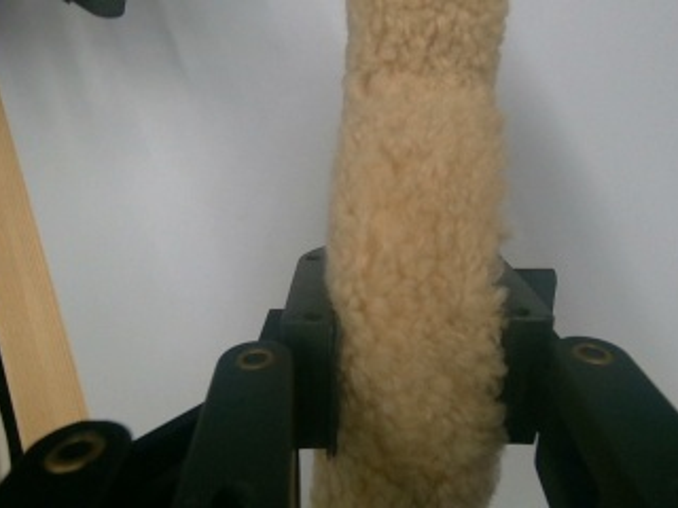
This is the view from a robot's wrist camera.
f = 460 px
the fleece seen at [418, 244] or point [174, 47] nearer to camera The fleece seen at [418, 244].
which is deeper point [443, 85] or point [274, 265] Point [274, 265].
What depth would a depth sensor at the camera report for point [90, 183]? 27 cm.
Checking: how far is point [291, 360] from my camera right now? 7 cm.
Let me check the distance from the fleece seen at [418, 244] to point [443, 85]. 3 cm.
